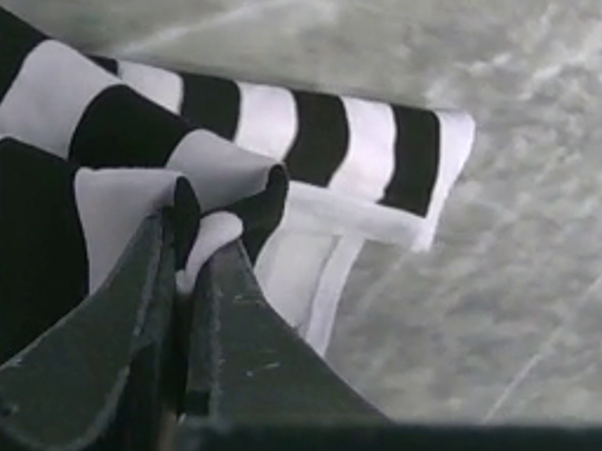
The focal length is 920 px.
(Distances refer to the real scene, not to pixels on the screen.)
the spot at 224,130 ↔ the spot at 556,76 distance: 5.6 inches.
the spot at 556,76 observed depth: 13.7 inches.
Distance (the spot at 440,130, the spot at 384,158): 1.0 inches.
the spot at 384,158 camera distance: 12.5 inches.
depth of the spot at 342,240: 13.0 inches.
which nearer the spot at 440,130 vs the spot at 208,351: The spot at 208,351.
